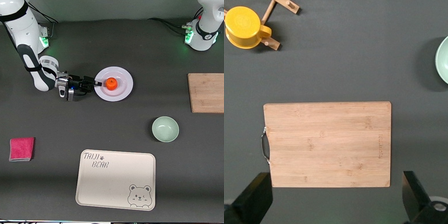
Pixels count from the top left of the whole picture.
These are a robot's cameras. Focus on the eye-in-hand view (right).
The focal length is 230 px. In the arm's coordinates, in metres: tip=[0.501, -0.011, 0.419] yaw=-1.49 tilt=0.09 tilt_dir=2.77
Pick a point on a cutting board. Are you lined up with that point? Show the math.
Cutting board: at (327, 144)
Spot straight below the gripper: (354, 97)
Offset right in the image ~ -0.074 m
Offset up in the image ~ -0.125 m
Image right, in the arm's axes = (cos(yaw), sin(yaw)) = (cos(-1.49), sin(-1.49)) = (0.081, -0.997)
Image up, in the arm's axes = (-sin(yaw), cos(yaw)) = (0.997, 0.081)
Move = offset right * image right + offset up * image up = -0.074 * (0.081, -0.997) + (-0.125) * (0.997, 0.081) = (-0.131, 0.064) m
Target = tip + move = (0.501, -0.011) + (-0.131, 0.064) = (0.370, 0.053) m
Distance to move = sqrt((-0.131)**2 + 0.064**2) = 0.146 m
Lined up (within 0.02 m)? 0.146 >= 0.02, so no
